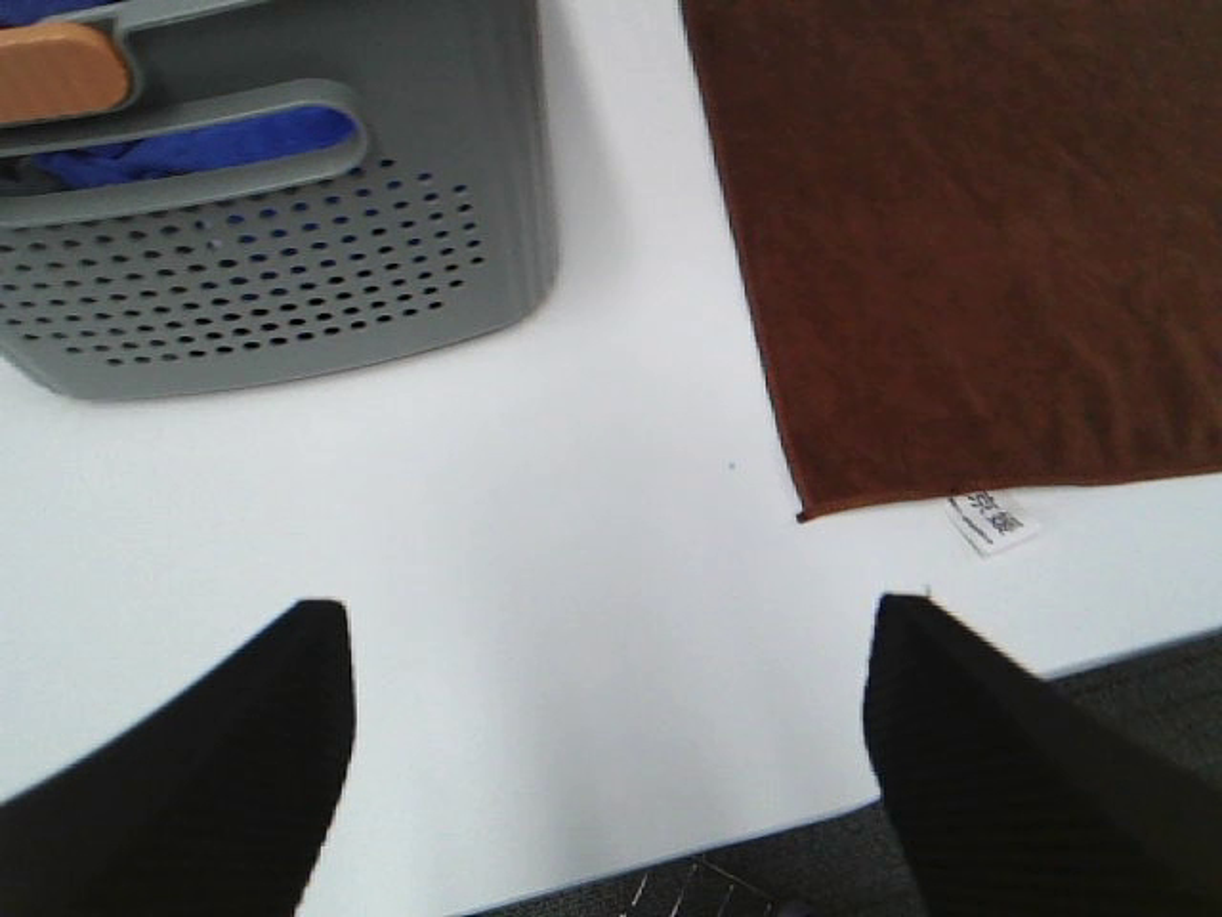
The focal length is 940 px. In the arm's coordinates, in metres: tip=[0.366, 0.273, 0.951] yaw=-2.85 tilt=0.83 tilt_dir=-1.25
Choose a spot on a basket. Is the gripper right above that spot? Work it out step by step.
Basket: pixel (270, 287)
Where the gripper would land: (615, 805)
Offset right in the image: about -0.120 m
Offset up in the image: about 0.162 m
Image right, in the arm's axes = (cos(yaw), sin(yaw)) = (cos(-2.85), sin(-2.85)) = (-0.958, -0.287)
Image up, in the arm's axes = (-sin(yaw), cos(yaw)) = (0.287, -0.958)
Move = offset right * image right + offset up * image up = -0.120 * (-0.958, -0.287) + 0.162 * (0.287, -0.958) = (0.161, -0.121) m
Target = tip + move = (0.366, 0.273) + (0.161, -0.121) = (0.527, 0.152) m
Distance to move = sqrt(0.161^2 + (-0.121)^2) = 0.201 m
Lined up (within 0.02 m)? 0.201 >= 0.02, so no
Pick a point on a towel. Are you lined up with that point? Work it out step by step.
Towel: pixel (974, 251)
Where the gripper would land: (615, 805)
Offset right in the image: about 0.161 m
Offset up in the image: about 0.230 m
Image right, in the arm's axes = (cos(yaw), sin(yaw)) = (cos(-2.85), sin(-2.85)) = (-0.958, -0.287)
Image up, in the arm's axes = (-sin(yaw), cos(yaw)) = (0.287, -0.958)
Move = offset right * image right + offset up * image up = 0.161 * (-0.958, -0.287) + 0.230 * (0.287, -0.958) = (-0.088, -0.267) m
Target = tip + move = (0.366, 0.273) + (-0.088, -0.267) = (0.278, 0.006) m
Distance to move = sqrt((-0.088)^2 + (-0.267)^2) = 0.281 m
Lined up (within 0.02 m)? 0.281 >= 0.02, so no
